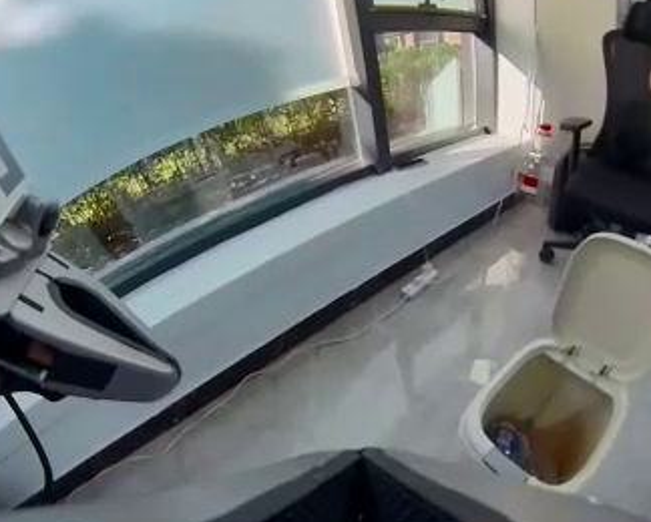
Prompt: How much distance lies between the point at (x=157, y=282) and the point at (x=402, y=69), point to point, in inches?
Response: It's about 55.9 inches.

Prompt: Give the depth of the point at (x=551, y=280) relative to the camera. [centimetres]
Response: Roughly 104.2 centimetres.

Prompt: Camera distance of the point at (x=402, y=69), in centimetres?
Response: Roughly 135.0 centimetres from the viewpoint.

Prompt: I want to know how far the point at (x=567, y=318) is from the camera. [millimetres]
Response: The depth is 402 millimetres.

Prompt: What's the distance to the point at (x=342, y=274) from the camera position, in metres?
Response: The point at (x=342, y=274) sits about 1.104 metres away.

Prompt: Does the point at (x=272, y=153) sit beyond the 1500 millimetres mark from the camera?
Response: nope

